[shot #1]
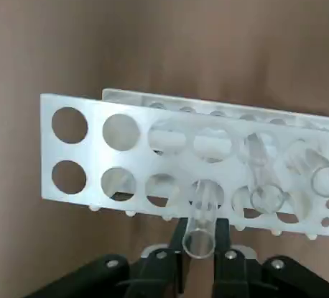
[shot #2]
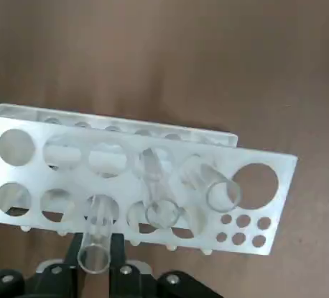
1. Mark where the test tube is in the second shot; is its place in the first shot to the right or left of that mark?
right
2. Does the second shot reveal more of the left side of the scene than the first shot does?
no
